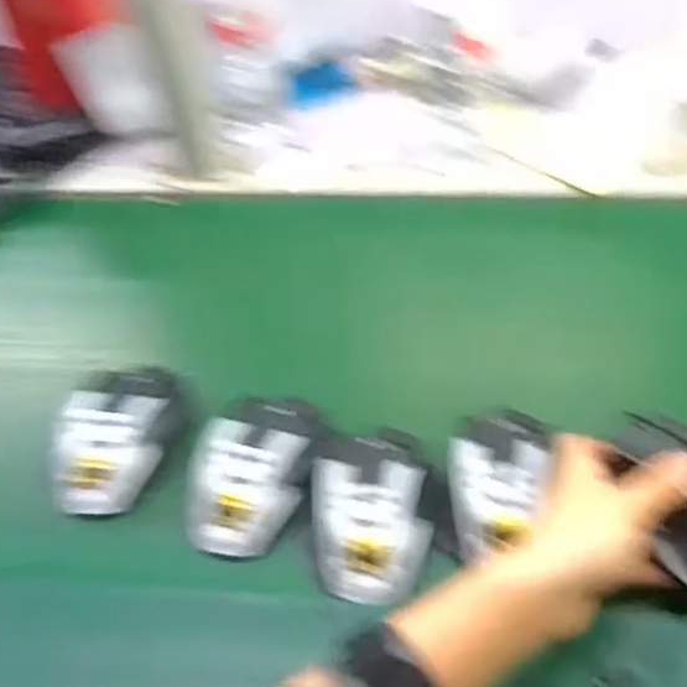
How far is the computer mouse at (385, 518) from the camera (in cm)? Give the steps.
Edge pixels: (379, 428), (378, 607)
True span ~ 10.7 cm
Span in the image = sqrt((379 - 378)**2 + (607 - 428)**2) = 179 px
Focal length ~ 850 px
Depth = focal length * true span / span in the image = 850 * 10.7 / 179 = 50.8 cm
